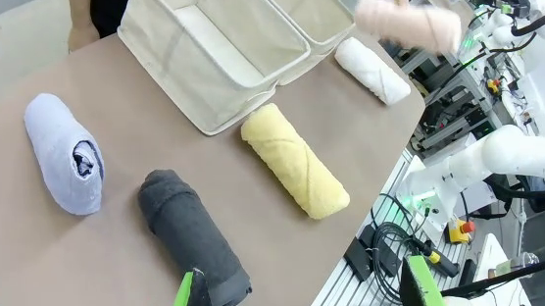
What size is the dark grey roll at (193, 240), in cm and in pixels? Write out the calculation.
True span ~ 20.7 cm
Edge pixels: (149, 174), (235, 304)
Apparent span = sqrt((235 - 149)**2 + (304 - 174)**2) = 156 px
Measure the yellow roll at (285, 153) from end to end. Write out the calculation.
True span ~ 21.5 cm
Edge pixels: (252, 114), (334, 212)
Apparent span = sqrt((334 - 252)**2 + (212 - 114)**2) = 128 px
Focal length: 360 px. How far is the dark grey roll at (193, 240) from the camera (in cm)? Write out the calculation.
Distance from the camera = focal length * true span / apparent span = 360 * 20.7 / 156 = 47.8 cm
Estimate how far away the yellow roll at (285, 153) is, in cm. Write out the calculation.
Distance from the camera = focal length * true span / apparent span = 360 * 21.5 / 128 = 60.5 cm
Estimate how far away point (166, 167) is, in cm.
53.9
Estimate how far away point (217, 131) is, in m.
0.604
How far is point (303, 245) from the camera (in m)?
0.615
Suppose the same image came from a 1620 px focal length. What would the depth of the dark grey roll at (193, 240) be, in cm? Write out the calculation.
Distance from the camera = focal length * true span / apparent span = 1620 * 20.7 / 156 = 215.0 cm
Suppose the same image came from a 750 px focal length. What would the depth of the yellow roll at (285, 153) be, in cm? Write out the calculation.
Distance from the camera = focal length * true span / apparent span = 750 * 21.5 / 128 = 126.0 cm
